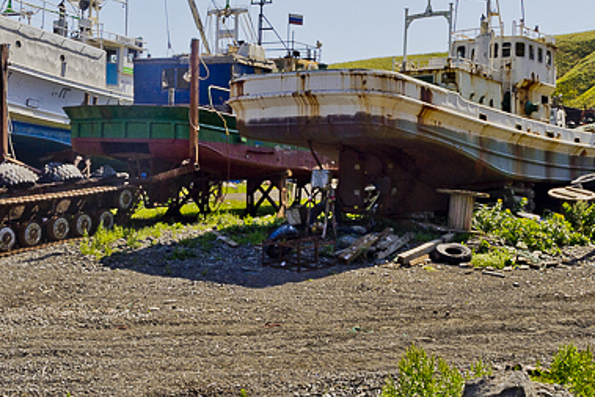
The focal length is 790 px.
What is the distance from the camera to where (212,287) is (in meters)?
12.1

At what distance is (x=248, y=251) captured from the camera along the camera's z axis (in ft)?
49.6

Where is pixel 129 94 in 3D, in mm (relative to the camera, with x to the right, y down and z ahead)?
(-6764, -4231, 32162)

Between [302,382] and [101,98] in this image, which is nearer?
[302,382]

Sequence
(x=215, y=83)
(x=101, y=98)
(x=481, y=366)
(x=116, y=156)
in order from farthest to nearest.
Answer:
(x=101, y=98) → (x=215, y=83) → (x=116, y=156) → (x=481, y=366)

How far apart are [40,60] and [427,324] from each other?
21817 millimetres

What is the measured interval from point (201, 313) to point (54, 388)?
3078mm

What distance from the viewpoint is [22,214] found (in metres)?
15.6

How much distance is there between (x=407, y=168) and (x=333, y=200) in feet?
6.37

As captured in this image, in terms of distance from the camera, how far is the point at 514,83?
20.7 metres

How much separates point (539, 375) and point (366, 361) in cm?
168

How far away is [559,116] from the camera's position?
2391 centimetres

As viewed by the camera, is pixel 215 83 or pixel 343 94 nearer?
pixel 343 94

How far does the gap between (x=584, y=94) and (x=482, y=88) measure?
5708cm

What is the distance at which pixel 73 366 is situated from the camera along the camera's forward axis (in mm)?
8184

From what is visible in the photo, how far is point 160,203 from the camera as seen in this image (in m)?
19.4

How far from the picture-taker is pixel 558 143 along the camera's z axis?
754 inches

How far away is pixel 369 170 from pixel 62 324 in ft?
28.1

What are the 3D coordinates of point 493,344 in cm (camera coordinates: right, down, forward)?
(211, 155, 863)

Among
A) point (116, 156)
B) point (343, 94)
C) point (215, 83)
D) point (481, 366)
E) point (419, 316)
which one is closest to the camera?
point (481, 366)

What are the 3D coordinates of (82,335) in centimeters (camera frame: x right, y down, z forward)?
(-243, 152, 940)

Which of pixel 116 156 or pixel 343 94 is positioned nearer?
pixel 343 94

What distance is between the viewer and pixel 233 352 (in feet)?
28.1
